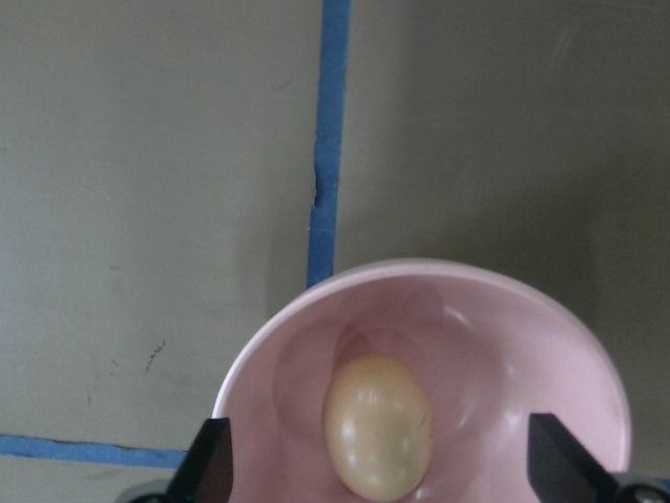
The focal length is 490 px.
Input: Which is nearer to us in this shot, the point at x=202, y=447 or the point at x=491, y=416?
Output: the point at x=202, y=447
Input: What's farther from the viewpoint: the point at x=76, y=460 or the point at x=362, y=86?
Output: the point at x=76, y=460
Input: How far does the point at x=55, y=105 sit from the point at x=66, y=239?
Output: 0.053 m
